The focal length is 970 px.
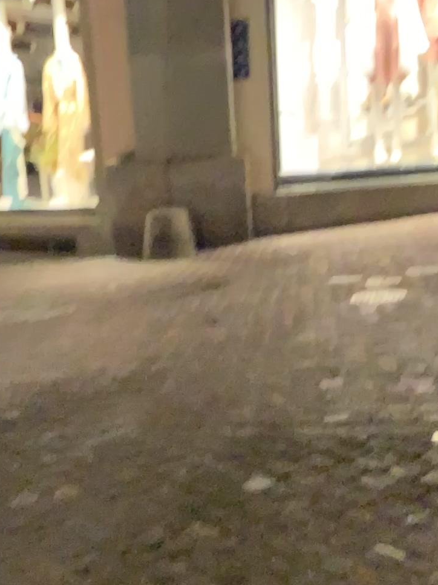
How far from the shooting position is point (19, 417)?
380 cm

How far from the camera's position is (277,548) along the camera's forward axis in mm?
2481

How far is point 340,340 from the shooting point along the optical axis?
13.8 feet

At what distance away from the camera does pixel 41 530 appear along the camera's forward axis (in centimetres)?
276

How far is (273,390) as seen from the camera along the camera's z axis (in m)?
3.75

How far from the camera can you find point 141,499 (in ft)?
9.41

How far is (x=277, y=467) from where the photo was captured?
9.85 ft

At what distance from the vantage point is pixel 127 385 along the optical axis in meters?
4.04
